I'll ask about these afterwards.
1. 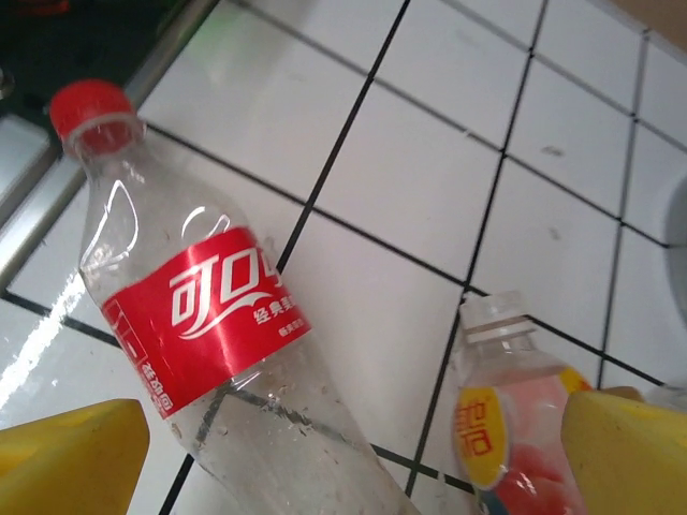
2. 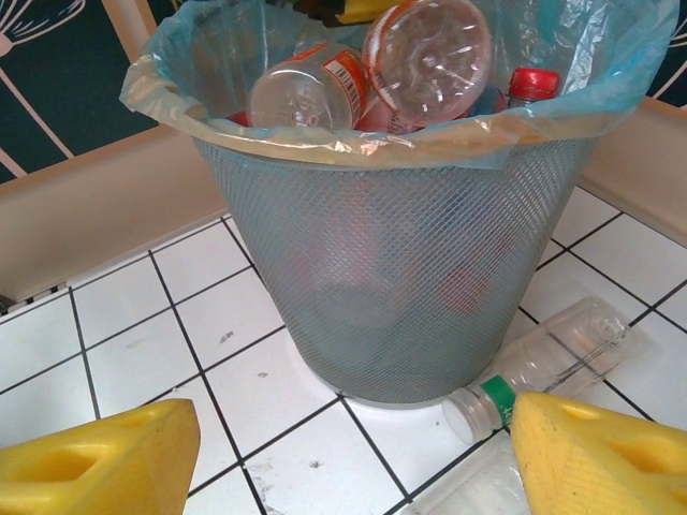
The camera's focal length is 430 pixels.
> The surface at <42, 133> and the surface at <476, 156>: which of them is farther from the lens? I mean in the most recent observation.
Probably the surface at <42, 133>.
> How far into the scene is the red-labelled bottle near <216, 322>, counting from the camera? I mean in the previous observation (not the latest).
Depth: 13.8 centimetres.
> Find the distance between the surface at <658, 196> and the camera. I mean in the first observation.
Its depth is about 31.4 centimetres.
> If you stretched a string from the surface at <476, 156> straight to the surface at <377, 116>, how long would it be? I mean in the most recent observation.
roughly 9.6 centimetres
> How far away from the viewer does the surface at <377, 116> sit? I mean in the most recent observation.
The depth is 22.6 centimetres.
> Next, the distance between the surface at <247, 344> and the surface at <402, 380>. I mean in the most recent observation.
roughly 17.8 centimetres
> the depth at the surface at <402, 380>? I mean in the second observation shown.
32.7 centimetres or so.
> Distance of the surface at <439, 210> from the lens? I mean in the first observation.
It's 25.1 centimetres away.
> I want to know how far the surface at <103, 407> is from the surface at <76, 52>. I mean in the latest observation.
36.6 centimetres
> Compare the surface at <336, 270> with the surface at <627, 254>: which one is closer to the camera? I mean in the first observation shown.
The surface at <336, 270> is the nearer one.
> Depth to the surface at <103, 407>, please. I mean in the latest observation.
It's about 40.2 centimetres away.
